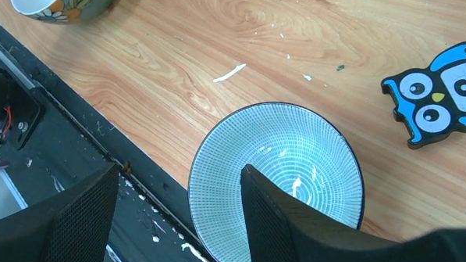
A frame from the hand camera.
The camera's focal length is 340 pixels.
The owl block lies ahead of the gripper tips, along the gripper axis, by 6.2 centimeters.
For the fingers to line up with the owl block, the hand should shift 16.6 centimeters right.
